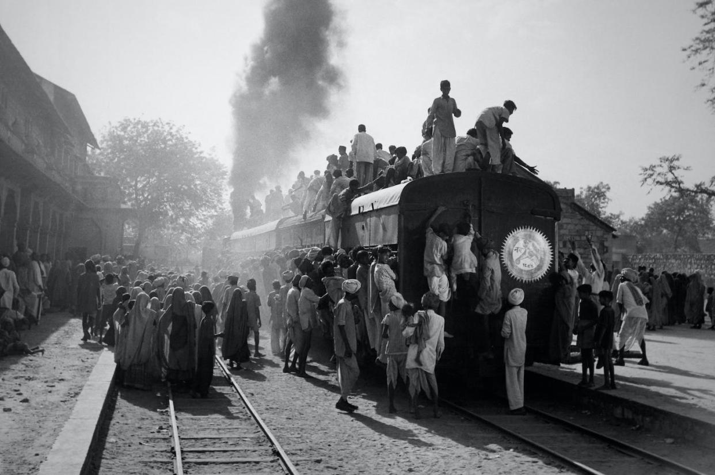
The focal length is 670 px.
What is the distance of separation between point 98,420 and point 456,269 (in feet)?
16.0

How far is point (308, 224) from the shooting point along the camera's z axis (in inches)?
683

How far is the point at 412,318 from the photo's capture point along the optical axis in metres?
8.69

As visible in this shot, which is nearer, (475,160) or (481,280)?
(481,280)

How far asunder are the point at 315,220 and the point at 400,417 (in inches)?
322

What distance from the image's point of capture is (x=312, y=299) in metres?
12.1

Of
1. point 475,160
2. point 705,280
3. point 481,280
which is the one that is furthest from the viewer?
point 705,280

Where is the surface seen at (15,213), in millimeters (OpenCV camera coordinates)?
(-10085, -696, 19859)

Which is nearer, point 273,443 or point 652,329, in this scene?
point 273,443

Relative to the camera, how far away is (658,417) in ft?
26.9

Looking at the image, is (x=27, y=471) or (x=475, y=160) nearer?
(x=27, y=471)

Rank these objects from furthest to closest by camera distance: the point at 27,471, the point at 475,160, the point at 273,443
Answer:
the point at 475,160
the point at 273,443
the point at 27,471

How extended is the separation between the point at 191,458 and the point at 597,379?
6635 millimetres

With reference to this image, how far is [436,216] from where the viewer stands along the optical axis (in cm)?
959

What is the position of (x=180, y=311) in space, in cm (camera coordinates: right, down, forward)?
(-271, 113, 1034)

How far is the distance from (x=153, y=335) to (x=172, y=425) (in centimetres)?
290

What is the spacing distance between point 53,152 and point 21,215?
957 centimetres

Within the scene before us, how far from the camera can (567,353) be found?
9898 millimetres

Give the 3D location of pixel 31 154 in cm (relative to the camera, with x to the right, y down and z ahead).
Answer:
(-894, -229, 1847)

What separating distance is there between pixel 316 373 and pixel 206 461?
605cm

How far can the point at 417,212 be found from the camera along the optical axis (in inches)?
381

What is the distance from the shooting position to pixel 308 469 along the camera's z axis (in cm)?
646

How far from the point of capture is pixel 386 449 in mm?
7219
